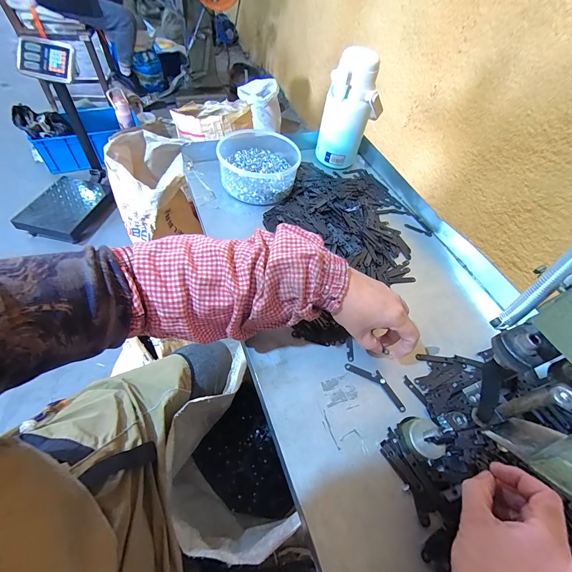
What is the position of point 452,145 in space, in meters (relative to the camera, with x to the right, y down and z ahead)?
(0.718, -0.606, 1.255)

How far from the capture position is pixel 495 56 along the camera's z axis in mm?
1042

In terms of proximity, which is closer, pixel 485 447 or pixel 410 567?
pixel 410 567

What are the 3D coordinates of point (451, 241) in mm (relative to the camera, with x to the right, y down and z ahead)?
(292, -79, 515)

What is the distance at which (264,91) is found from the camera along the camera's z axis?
2.097 m

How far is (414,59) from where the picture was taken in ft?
4.412

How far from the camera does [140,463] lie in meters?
0.416

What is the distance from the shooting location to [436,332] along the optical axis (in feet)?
1.381

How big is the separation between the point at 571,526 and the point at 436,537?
0.433 ft

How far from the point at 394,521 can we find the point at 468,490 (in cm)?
7.9

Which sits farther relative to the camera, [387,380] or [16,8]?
[16,8]

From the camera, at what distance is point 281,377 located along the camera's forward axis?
354 mm

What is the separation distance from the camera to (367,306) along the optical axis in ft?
1.034

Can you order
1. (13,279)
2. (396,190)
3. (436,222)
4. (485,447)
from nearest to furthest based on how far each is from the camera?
(13,279) < (485,447) < (436,222) < (396,190)

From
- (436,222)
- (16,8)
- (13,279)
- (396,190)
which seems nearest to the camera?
(13,279)

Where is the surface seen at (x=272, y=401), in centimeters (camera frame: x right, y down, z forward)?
(-1.5, 13.3, 33.6)

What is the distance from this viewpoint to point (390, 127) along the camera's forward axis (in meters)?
1.568

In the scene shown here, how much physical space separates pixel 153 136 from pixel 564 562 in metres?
1.415

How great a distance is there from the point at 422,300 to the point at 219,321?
1.033ft

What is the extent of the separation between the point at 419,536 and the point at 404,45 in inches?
73.29

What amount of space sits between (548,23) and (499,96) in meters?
0.206

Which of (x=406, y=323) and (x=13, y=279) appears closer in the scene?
(x=13, y=279)

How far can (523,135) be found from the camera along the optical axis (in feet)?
3.261
